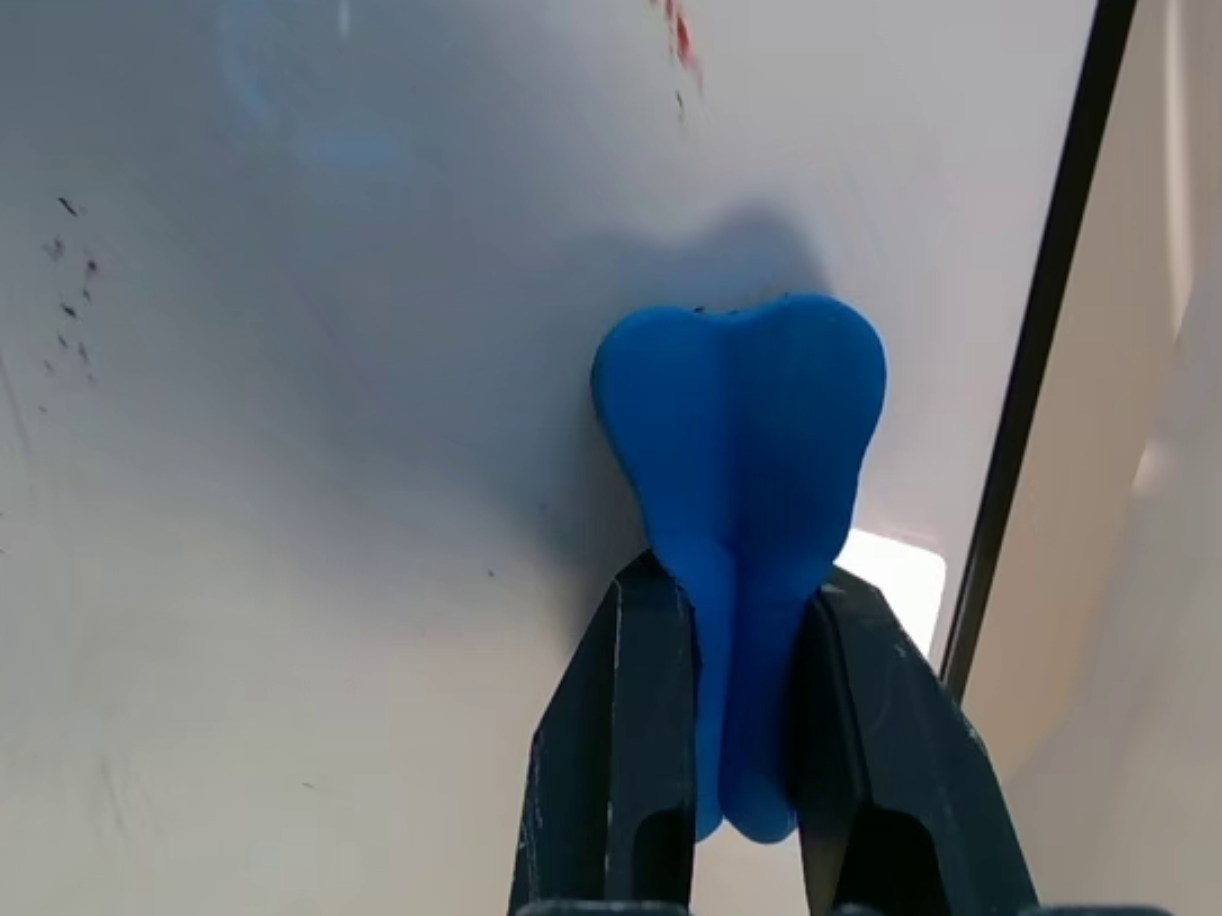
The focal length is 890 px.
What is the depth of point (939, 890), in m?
0.073
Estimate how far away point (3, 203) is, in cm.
10.1
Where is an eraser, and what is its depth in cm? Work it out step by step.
Position in the image: (739, 464)
Edges: (734, 312), (779, 841)
Apparent size = sqrt((779 - 734)**2 + (841 - 312)**2) = 531 px
True size ~ 6.7 cm
Distance from the camera = focal length * true size / apparent size = 890 * 6.7 / 531 = 11.2 cm
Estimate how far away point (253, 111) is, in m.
0.105
